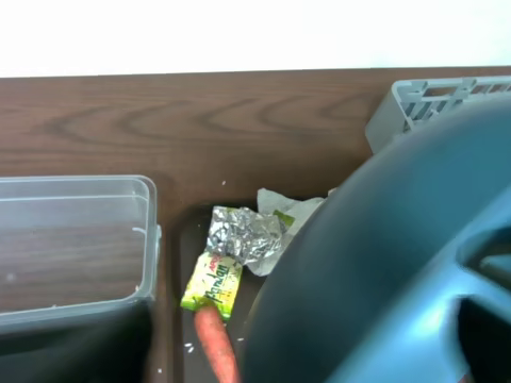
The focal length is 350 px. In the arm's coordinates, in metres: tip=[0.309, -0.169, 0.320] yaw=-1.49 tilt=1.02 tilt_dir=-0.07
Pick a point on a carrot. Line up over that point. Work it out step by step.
Carrot: pixel (211, 331)
Going straight down, the gripper lands at: (232, 377)
Gap right in the picture ~ -0.028 m
Gap up in the picture ~ 0.041 m
Picture right, in the arm's axes = (cos(yaw), sin(yaw)) = (cos(-1.49), sin(-1.49)) = (0.081, -0.997)
Picture up, in the arm's axes = (-sin(yaw), cos(yaw)) = (0.997, 0.081)
Move = gap right * picture right + gap up * picture up = -0.028 * (0.081, -0.997) + 0.041 * (0.997, 0.081) = (0.039, 0.031) m
Goal = tip + move = (0.309, -0.169) + (0.039, 0.031) = (0.348, -0.138) m
Distance to move = sqrt(0.039**2 + 0.031**2) = 0.050 m
Lined up to begin with (within 0.02 m)? 0.050 >= 0.02, so no
